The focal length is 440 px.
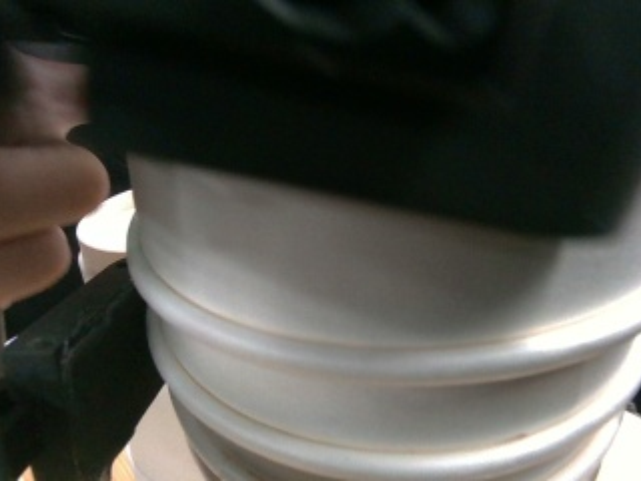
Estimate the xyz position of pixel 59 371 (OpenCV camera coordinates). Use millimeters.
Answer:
(-36, 18, 61)

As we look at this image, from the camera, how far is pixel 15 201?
84 mm

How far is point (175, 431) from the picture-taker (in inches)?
6.61

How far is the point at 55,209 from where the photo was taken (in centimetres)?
9.0

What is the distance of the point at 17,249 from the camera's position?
0.293ft

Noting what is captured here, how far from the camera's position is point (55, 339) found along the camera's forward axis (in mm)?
65

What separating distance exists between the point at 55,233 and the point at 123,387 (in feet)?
0.142

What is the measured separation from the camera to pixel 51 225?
93mm

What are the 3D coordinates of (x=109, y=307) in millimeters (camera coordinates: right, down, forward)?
(-34, 11, 72)

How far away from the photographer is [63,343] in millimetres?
63

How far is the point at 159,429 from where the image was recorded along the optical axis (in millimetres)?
170

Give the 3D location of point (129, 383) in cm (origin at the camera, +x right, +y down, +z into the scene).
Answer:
(-3.2, 2.4, 7.4)

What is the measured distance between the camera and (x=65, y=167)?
9.0 centimetres
